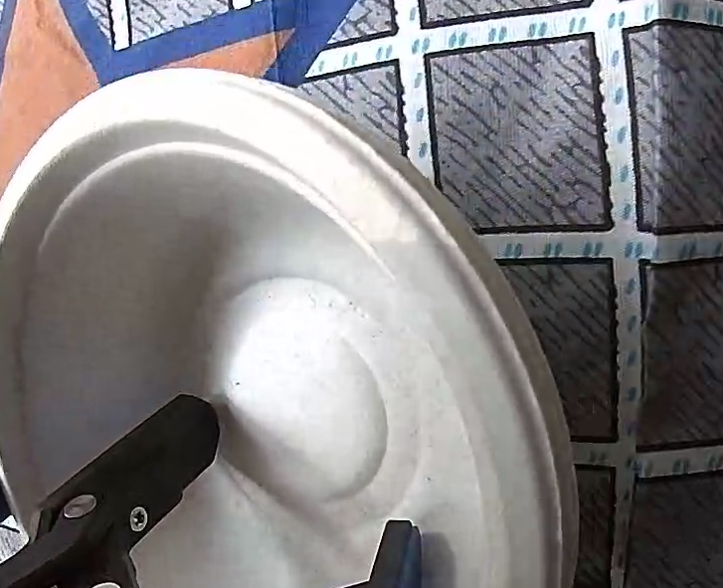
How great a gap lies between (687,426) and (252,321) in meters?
0.108

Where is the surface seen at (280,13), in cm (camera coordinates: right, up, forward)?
(-2.3, 7.3, 14.7)

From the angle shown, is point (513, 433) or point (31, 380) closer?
point (513, 433)

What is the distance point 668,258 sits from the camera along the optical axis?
0.117 meters

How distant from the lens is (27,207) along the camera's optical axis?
120mm

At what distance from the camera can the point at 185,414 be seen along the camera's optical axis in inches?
5.95

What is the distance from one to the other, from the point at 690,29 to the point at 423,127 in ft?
0.209

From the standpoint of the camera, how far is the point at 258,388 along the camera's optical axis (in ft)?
0.513

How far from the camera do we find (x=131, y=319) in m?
0.153

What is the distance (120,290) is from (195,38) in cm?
7.2

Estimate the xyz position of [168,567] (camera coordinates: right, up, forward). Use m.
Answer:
(-0.059, -0.076, 0.159)

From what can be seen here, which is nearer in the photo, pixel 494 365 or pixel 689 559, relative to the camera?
pixel 494 365

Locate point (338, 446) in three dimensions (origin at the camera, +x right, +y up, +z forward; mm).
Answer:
(-6, -37, 148)

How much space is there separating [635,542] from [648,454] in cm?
2.4

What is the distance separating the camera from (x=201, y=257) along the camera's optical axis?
0.472 ft

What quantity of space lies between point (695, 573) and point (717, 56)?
12.3cm

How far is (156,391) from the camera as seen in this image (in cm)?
16.1

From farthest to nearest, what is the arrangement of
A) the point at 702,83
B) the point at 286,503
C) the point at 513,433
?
1. the point at 286,503
2. the point at 702,83
3. the point at 513,433

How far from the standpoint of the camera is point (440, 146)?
13.6 centimetres

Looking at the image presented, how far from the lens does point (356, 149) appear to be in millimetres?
77

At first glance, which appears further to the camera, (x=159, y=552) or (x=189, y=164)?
(x=159, y=552)

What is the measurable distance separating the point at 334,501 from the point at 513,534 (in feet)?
0.269

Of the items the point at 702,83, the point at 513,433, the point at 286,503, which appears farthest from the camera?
the point at 286,503
